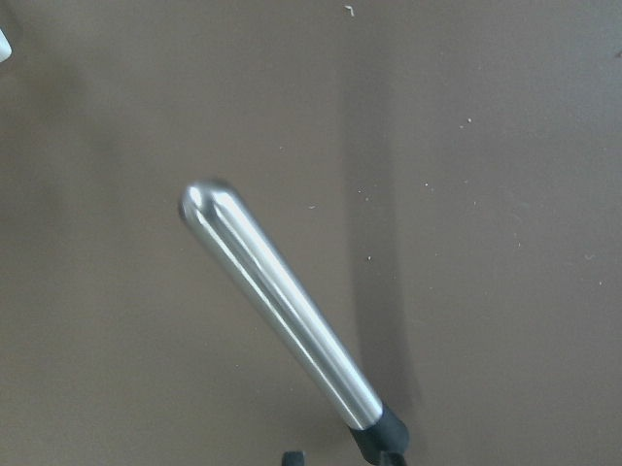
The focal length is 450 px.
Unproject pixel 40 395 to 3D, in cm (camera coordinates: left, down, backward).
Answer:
(17.2, 10.2, -28.5)

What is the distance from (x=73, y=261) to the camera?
28.2 centimetres

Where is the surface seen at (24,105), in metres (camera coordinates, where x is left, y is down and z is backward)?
(0.176, -0.080, -0.276)

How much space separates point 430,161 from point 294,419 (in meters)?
0.187

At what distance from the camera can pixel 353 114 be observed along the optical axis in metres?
0.284

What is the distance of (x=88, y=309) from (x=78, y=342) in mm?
22

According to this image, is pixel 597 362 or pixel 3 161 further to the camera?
pixel 597 362

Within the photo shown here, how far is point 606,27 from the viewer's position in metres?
0.286

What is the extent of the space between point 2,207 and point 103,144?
7.4 centimetres

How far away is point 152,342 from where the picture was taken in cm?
28.6

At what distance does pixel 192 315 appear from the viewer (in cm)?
28.6

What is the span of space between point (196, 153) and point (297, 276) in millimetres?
99

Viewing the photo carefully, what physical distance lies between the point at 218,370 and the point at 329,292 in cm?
8.7

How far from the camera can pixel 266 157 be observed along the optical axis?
283 mm

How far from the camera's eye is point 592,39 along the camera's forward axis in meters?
0.286

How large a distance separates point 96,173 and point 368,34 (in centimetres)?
18.9

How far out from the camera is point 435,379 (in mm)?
295

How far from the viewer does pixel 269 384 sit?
29.0cm

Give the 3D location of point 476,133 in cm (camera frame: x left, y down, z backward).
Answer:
(-10.5, -6.5, -28.7)
